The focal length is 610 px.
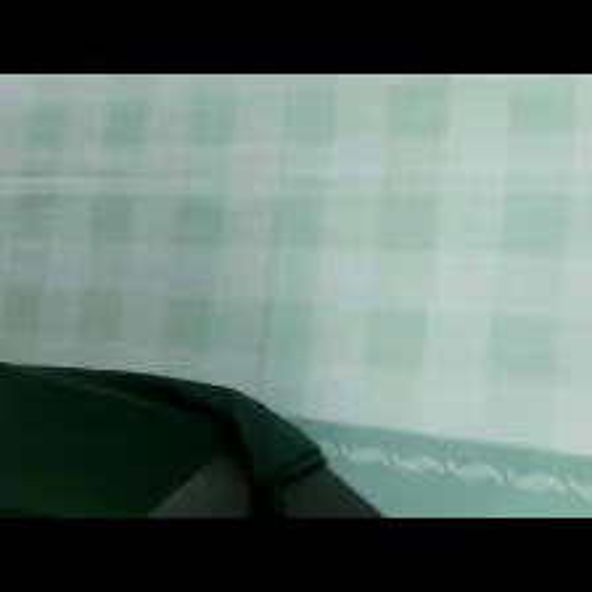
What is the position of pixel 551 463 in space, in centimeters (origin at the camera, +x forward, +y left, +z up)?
(37.6, -18.2, -8.4)

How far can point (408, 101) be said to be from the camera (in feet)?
1.397

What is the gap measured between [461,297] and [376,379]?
79 millimetres

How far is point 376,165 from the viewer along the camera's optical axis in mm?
432

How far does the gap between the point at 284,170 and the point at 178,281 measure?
0.389 feet

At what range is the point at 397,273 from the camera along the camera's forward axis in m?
0.421

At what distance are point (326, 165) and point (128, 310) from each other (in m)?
0.194

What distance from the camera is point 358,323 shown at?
0.427m

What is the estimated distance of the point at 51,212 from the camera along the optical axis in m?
0.525

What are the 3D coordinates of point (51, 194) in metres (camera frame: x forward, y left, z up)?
(0.526, 0.178, 0.117)

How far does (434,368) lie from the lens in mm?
406

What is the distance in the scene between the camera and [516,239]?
39.7 centimetres

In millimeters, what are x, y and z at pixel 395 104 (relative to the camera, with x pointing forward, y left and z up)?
(430, -98, 159)

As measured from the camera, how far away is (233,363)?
1.499 feet

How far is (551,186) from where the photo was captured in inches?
15.42

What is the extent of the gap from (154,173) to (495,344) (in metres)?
0.292

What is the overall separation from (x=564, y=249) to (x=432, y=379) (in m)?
0.116

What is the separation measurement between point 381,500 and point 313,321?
0.436ft
